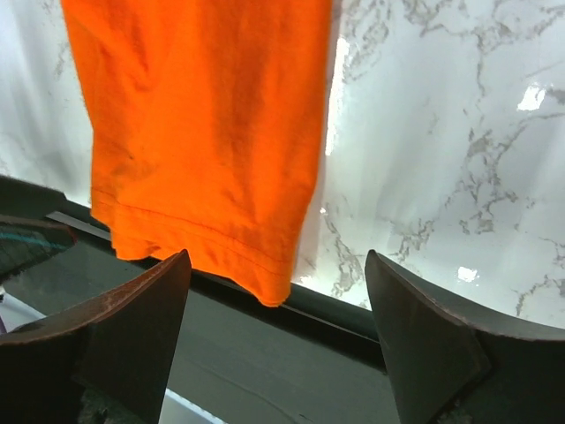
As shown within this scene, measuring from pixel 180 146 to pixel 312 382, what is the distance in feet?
0.523

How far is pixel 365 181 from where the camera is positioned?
153 millimetres

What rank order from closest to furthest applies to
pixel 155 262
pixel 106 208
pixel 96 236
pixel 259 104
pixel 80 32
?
pixel 259 104 → pixel 80 32 → pixel 106 208 → pixel 155 262 → pixel 96 236

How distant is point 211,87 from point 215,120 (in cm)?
1.5

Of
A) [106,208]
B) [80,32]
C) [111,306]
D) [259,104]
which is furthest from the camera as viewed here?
[106,208]

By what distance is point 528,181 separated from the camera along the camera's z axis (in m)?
0.125

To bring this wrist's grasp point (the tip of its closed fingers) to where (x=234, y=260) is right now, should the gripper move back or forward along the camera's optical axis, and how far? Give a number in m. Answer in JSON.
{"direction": "forward", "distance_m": 0.036}

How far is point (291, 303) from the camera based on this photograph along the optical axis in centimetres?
20.1

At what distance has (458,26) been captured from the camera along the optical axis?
11.8 centimetres

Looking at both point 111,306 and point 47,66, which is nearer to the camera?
point 111,306

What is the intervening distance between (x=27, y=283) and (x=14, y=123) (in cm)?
17.0

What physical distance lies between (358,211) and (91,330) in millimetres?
119

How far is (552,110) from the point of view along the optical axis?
0.115 meters

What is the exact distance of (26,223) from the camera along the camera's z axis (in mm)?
182

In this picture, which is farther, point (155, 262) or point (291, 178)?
point (155, 262)

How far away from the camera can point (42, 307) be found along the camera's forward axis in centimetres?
35.0

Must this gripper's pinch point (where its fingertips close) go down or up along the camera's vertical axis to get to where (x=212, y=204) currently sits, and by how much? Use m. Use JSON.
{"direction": "up", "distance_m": 0.025}

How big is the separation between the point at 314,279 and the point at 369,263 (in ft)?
0.161

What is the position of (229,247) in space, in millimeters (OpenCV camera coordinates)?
(-28, 19, 187)

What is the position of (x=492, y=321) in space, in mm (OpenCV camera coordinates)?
(46, 24, 74)

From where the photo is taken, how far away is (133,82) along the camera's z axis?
18.6 centimetres

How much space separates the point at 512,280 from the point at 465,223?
0.030m

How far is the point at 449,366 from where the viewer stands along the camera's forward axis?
0.074 meters

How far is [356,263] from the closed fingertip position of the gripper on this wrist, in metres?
0.045

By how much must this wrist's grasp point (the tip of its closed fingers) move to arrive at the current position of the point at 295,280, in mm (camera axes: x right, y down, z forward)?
(10, 17, 43)

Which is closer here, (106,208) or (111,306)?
(111,306)

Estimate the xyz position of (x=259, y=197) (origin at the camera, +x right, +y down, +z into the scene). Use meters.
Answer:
(-0.011, -0.008, 0.174)
